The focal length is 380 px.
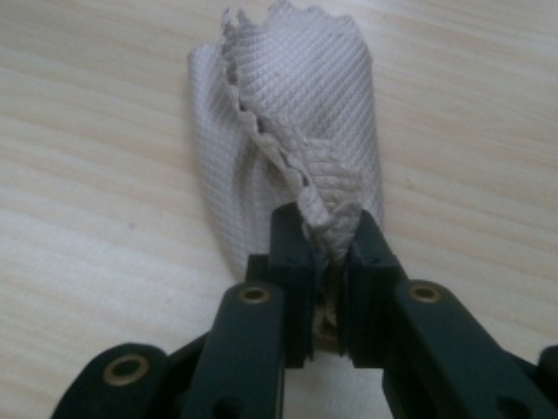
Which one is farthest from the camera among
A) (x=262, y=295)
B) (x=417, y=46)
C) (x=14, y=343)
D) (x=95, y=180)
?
(x=417, y=46)

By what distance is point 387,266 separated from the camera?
7.4 cm

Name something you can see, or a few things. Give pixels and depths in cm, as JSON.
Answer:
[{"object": "grey waffle-weave cloth", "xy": [290, 131], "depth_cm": 10.6}]

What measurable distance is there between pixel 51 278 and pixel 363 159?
10.4cm

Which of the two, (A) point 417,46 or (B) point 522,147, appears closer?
(B) point 522,147

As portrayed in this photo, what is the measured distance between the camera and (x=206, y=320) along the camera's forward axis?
0.115 metres

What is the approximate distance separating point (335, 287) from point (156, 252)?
0.066m

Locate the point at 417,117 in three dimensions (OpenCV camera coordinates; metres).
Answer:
(0.060, -0.040, 0.163)

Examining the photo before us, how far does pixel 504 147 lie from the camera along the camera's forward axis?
0.516 feet

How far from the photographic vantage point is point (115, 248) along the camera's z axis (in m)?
0.124

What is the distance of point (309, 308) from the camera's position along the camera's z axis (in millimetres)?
76

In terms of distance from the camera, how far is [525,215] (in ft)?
0.463

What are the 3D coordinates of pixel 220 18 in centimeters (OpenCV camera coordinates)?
(-2.9, -9.4, 18.6)

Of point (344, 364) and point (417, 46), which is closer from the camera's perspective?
point (344, 364)

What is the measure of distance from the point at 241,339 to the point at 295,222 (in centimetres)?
3.6

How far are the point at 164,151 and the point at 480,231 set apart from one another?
121 mm

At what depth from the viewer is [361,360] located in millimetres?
76

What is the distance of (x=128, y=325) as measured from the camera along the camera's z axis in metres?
0.112
